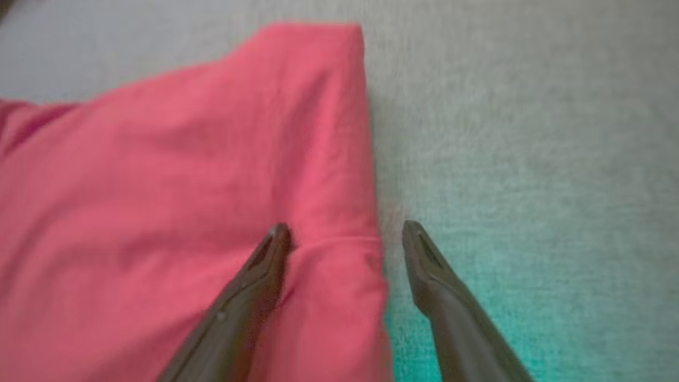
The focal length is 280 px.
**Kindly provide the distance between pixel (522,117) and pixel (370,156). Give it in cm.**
6.2 cm

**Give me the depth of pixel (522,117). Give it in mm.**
111 mm

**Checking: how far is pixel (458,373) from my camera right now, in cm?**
5.9 cm

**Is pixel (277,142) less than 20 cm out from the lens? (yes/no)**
Yes

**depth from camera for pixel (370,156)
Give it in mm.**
106 mm

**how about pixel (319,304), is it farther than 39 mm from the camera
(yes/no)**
Yes

